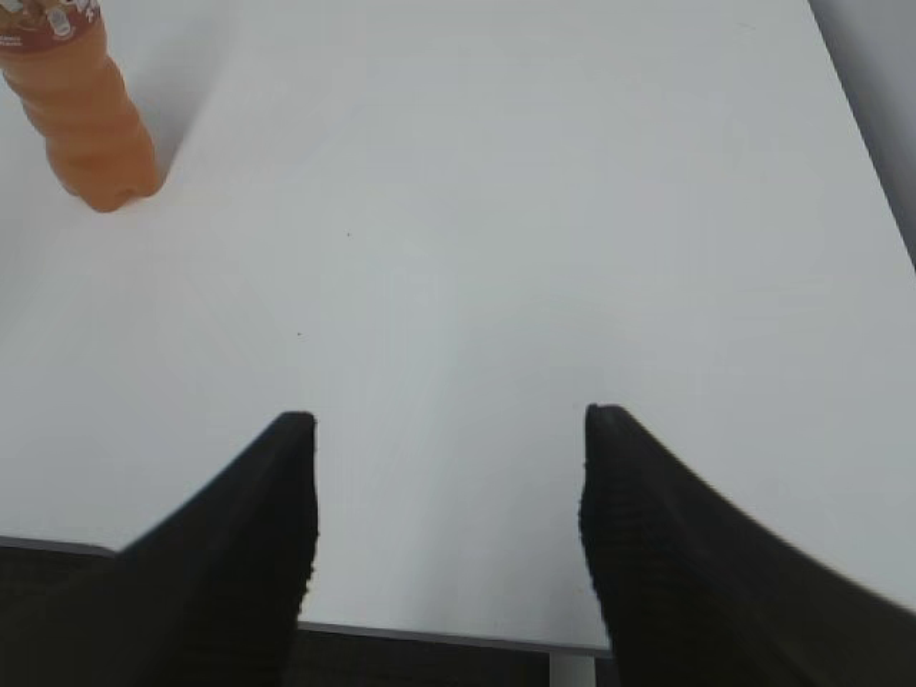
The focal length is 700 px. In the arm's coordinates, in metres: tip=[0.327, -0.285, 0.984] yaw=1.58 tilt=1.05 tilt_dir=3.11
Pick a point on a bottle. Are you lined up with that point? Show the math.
Bottle: pixel (59, 67)
Spot straight below the gripper: (418, 683)
Offset right in the picture ≈ -0.194 m
Offset up in the picture ≈ 0.281 m
Picture right, in the arm's axes = (cos(yaw), sin(yaw)) = (cos(1.58), sin(1.58)) = (-0.009, 1.000)
Picture up, in the arm's axes = (-sin(yaw), cos(yaw)) = (-1.000, -0.009)
Move = offset right * picture right + offset up * picture up = -0.194 * (-0.009, 1.000) + 0.281 * (-1.000, -0.009) = (-0.279, -0.197) m
New position = tip + move = (0.327, -0.285) + (-0.279, -0.197) = (0.048, -0.482) m
Length of the move = sqrt((-0.279)^2 + (-0.197)^2) = 0.342 m
Lined up (within 0.02 m)? 0.342 >= 0.02, so no
